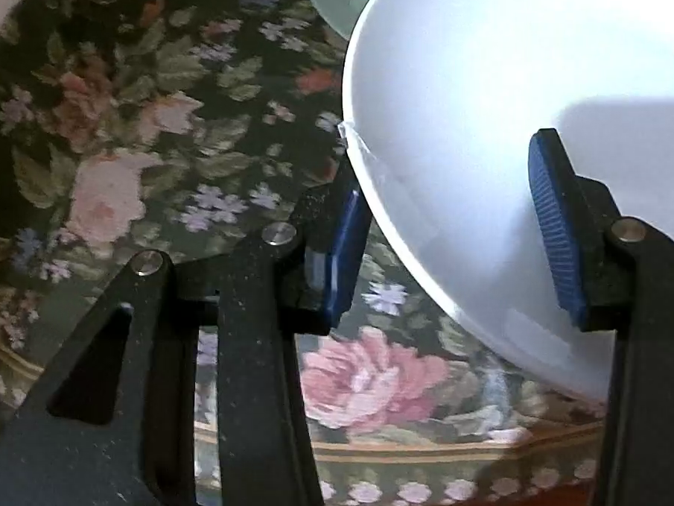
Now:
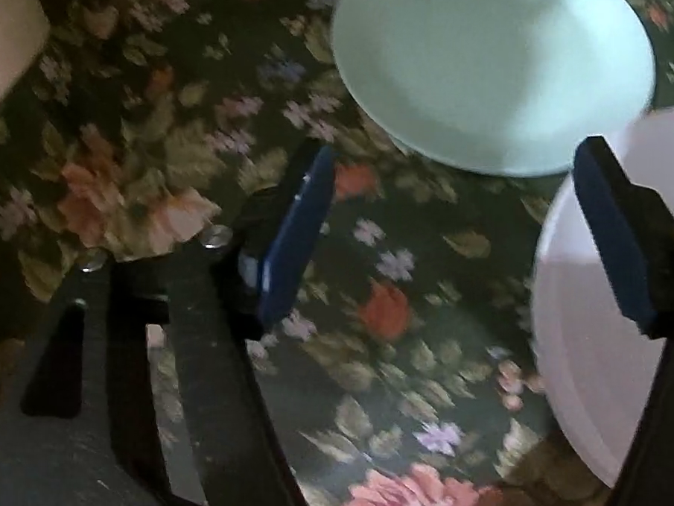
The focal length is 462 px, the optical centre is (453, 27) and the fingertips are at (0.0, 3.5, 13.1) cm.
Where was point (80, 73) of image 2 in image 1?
out of view
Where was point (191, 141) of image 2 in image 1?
[180, 53]
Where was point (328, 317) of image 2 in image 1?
[291, 189]
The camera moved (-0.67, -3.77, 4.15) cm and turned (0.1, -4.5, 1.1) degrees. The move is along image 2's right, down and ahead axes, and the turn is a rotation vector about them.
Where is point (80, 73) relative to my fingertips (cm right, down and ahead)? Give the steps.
Same point in image 1: out of view, so can't triangulate
Depth ≈ 18.0 cm
Right of the camera ≈ -19.3 cm
Down from the camera ≈ 2.4 cm
Offset = (right, down, depth) - fingertips = (-19.3, 2.4, 18.0) - (0.0, 3.5, 13.1) = (-19.3, -1.1, 4.9) cm
Is that point where the fingertips would close? no
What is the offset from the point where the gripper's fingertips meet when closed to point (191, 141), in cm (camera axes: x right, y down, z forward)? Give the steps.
Same point in image 1: (180, 53)
Lens distortion: too large to triangulate
Depth ≈ 19.2 cm
Right of the camera ≈ -12.7 cm
Down from the camera ≈ 5.5 cm
Offset = (right, down, depth) - fingertips = (-12.7, 5.5, 19.2) - (0.0, 3.5, 13.1) = (-12.7, 2.0, 6.1) cm
Is that point where the fingertips would close? no
